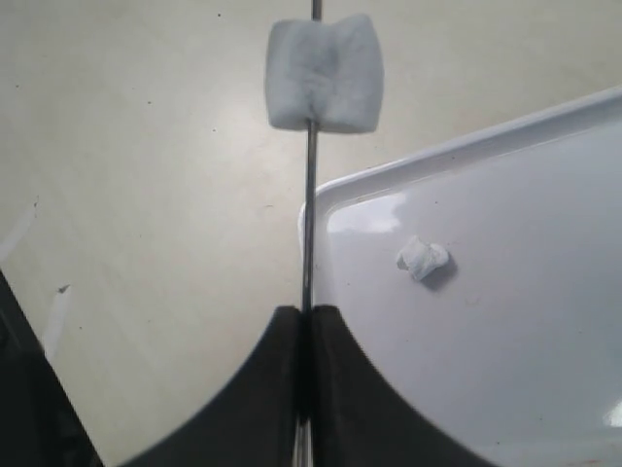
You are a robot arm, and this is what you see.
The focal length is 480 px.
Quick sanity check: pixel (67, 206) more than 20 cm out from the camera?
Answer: Yep
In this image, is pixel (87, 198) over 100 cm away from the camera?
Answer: Nope
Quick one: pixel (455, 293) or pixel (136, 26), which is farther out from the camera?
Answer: Pixel (136, 26)
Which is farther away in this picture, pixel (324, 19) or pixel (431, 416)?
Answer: Pixel (324, 19)
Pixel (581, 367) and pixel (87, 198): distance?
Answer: 42 cm
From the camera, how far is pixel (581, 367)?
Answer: 25 cm
